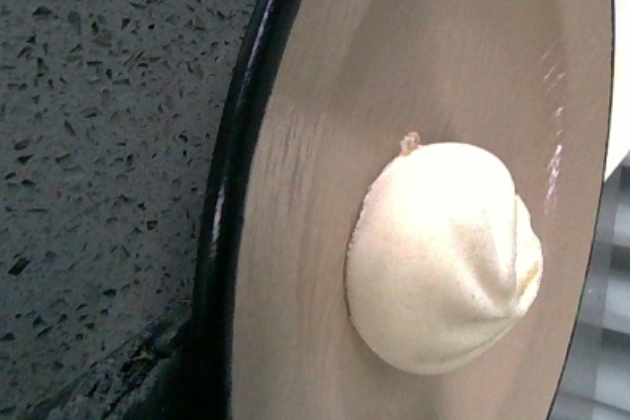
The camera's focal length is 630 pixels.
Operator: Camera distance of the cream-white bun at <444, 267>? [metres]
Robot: 0.135 metres.
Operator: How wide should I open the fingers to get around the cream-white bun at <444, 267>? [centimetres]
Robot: 4.7 centimetres.
